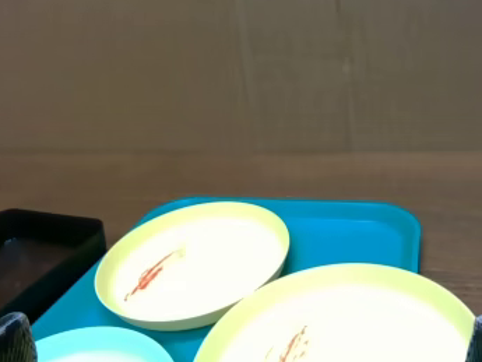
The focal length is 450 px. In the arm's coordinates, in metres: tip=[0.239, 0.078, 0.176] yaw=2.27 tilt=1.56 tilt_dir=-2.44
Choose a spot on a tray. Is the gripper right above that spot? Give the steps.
Tray: at (344, 231)
Going straight down, the gripper lands: below the image
Offset right in the image ≈ 0.063 m
Offset up in the image ≈ 0.311 m
Image right, in the arm's axes = (cos(yaw), sin(yaw)) = (cos(2.27), sin(2.27)) = (-0.644, 0.765)
Image up, in the arm's axes = (-sin(yaw), cos(yaw)) = (-0.765, -0.644)
Move = offset right × image right + offset up × image up = 0.063 × (-0.644, 0.765) + 0.311 × (-0.765, -0.644) = (-0.278, -0.152) m
Target = tip + move = (0.239, 0.078) + (-0.278, -0.152) = (-0.039, -0.074) m
Distance to move = √((-0.278)² + (-0.152)²) = 0.317 m
Lined up (within 0.02 m)? 0.317 ≥ 0.02, so no
